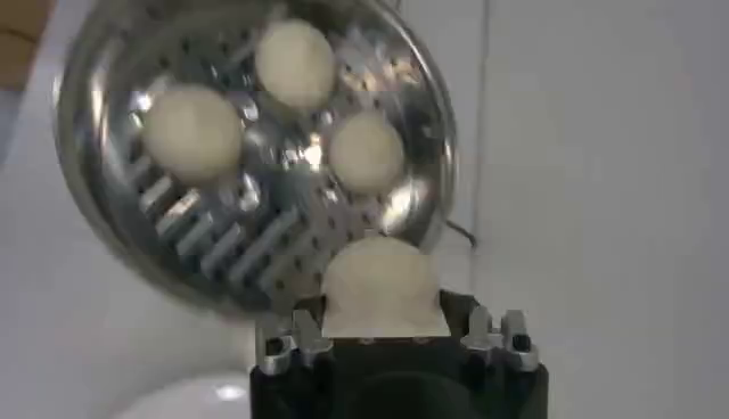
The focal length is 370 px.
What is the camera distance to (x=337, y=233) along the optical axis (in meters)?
0.352

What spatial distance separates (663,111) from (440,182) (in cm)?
73.9

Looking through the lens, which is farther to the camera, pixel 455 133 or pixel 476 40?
pixel 476 40

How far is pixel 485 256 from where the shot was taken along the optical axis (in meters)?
0.583

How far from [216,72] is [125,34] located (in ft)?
0.242

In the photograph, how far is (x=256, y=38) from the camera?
0.355 metres

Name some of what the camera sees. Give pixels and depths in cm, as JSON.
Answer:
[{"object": "steamer", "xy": [104, 218], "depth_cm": 23.4}]

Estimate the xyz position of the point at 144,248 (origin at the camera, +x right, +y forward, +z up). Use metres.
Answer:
(-0.173, 0.285, -0.026)

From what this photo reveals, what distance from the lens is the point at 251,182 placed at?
1.086ft

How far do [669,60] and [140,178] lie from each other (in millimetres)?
1012

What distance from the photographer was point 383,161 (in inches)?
13.10

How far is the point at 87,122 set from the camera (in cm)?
25.3

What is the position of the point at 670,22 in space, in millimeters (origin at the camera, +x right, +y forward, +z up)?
(666, 807, 423)

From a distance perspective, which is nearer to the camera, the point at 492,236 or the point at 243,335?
the point at 243,335

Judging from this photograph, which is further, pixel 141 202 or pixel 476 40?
pixel 476 40

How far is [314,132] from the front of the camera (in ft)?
1.182

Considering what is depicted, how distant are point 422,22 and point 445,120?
0.367 meters

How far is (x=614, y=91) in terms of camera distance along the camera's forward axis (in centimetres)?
72.9
